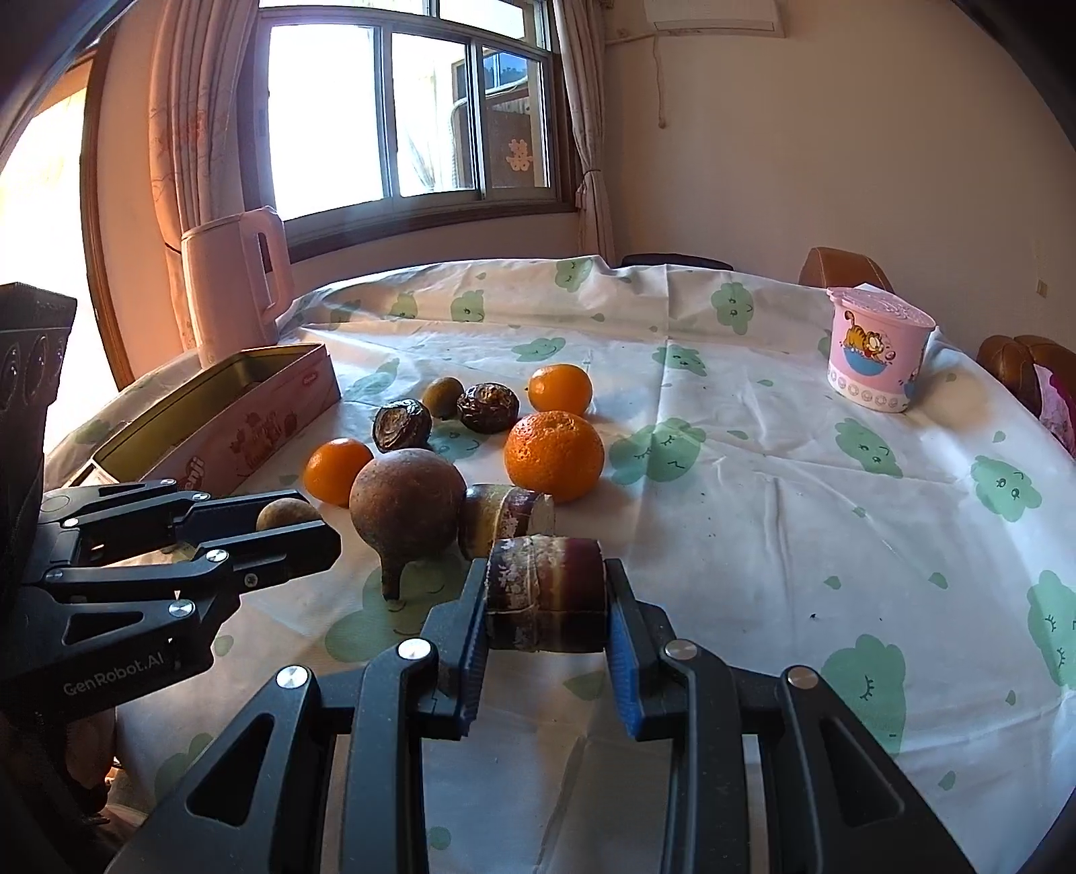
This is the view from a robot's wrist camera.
To move the view from the pink cartoon cup over to the brown fruit at x=487, y=408, should the camera pan left or right?
a. right
b. left
b
If this photo were cropped to just its right half, would most of the pink cartoon cup survive the crop?
a. no
b. yes
b
